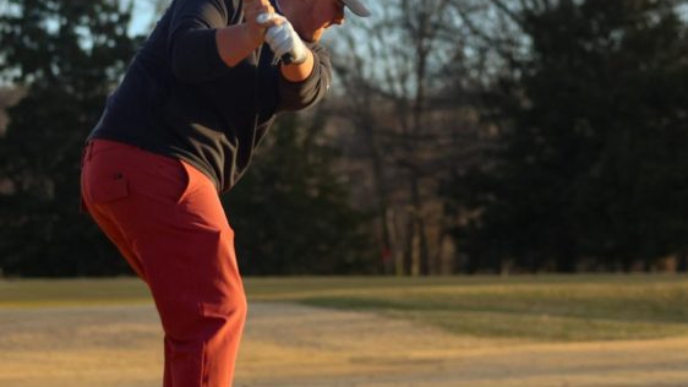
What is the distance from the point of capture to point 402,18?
179 ft

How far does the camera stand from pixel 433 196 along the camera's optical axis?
60069 mm

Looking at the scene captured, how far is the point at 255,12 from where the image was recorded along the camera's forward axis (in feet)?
17.6

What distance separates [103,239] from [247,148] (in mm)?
45111

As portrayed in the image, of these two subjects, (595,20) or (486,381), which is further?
(595,20)

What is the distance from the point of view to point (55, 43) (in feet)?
171

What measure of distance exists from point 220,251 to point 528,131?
40.2 m

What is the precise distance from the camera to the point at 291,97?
18.9 feet

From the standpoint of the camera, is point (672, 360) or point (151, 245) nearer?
point (151, 245)

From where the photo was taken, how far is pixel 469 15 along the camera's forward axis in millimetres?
47381

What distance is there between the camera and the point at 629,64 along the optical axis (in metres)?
44.2

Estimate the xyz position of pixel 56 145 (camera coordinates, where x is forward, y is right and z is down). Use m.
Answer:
(50.93, -8.33, -1.40)

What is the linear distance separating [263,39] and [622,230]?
38964mm

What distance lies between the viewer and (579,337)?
23415 millimetres

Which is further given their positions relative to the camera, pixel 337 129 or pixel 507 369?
pixel 337 129

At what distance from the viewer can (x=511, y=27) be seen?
4748 centimetres

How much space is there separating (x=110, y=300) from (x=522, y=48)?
906 inches

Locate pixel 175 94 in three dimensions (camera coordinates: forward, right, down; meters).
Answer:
(5.66, -0.54, -0.32)

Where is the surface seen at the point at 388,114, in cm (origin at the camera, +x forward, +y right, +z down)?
(6037, 153, -271)

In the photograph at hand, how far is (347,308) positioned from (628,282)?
6.00m

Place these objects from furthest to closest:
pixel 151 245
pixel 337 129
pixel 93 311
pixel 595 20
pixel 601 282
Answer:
pixel 337 129
pixel 595 20
pixel 601 282
pixel 93 311
pixel 151 245

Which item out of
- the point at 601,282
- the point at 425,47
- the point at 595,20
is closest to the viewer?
the point at 601,282

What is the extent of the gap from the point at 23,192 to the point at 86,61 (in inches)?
167
